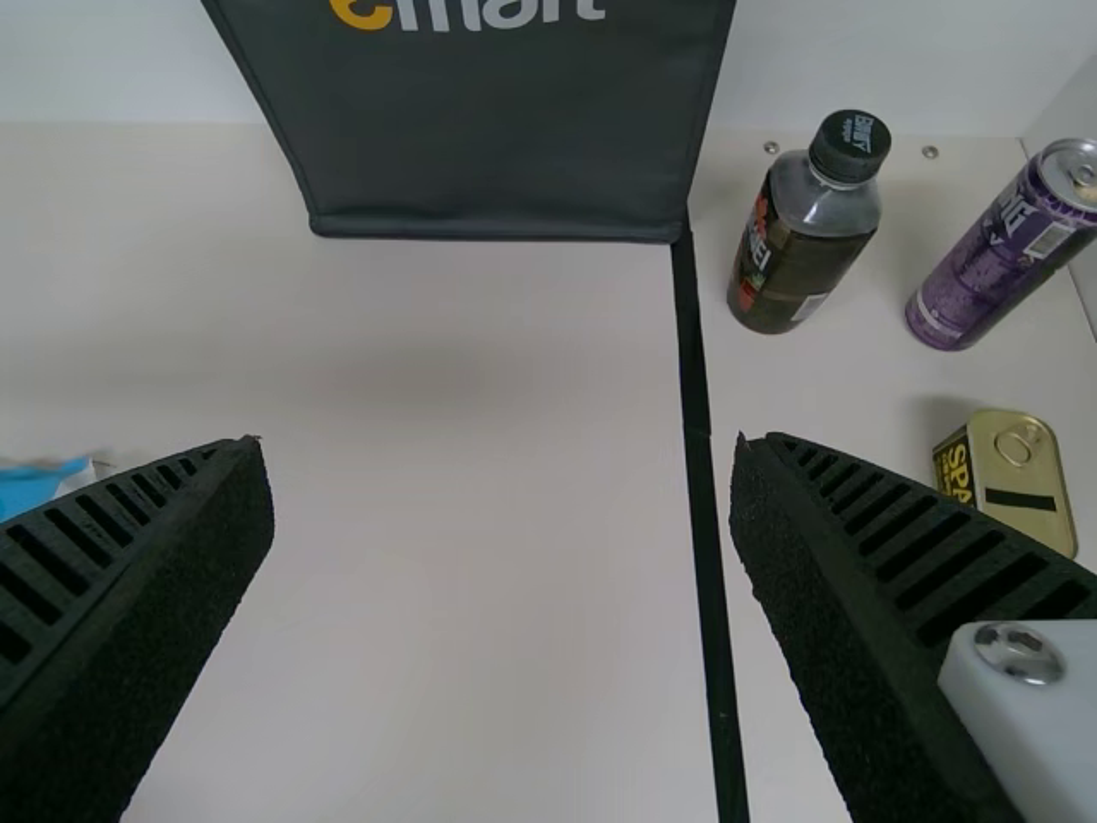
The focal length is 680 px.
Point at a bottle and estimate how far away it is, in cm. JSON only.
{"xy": [813, 222], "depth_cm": 39.8}
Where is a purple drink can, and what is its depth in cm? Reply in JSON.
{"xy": [1041, 222], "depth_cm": 38.3}
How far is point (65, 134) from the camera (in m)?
0.583
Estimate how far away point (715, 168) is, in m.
0.580
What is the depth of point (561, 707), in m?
0.400
